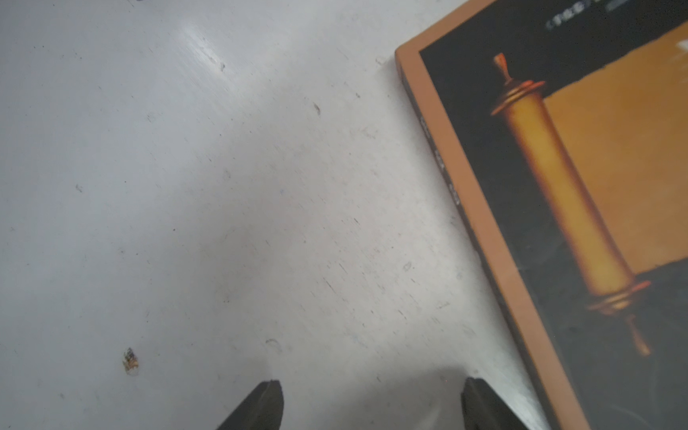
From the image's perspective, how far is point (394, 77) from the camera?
4.74 inches

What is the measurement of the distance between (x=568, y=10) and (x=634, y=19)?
19 millimetres

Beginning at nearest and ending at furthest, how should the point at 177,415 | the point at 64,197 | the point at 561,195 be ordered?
1. the point at 561,195
2. the point at 177,415
3. the point at 64,197

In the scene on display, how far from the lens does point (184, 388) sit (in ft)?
0.39

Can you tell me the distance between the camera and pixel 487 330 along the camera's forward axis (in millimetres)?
97

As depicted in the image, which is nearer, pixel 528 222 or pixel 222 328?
pixel 528 222

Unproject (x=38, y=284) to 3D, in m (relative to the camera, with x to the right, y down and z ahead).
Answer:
(-0.170, 0.036, 0.145)

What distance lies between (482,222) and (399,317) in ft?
0.15

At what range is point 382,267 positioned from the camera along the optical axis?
108 mm

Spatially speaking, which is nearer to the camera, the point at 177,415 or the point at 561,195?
the point at 561,195

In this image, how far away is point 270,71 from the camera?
13.4 cm

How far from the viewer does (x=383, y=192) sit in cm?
11.3

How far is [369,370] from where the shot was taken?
102mm

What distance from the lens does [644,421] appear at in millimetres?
75

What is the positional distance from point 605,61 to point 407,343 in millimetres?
113

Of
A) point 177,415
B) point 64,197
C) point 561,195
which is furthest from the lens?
point 64,197

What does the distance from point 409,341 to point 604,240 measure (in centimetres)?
7.0

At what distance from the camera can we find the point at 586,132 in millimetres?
89

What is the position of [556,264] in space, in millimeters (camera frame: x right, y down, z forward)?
(68, 15, 86)

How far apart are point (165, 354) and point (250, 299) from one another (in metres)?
0.05

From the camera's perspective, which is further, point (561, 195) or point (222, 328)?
point (222, 328)

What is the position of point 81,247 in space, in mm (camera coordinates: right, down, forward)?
(-142, 17, 142)
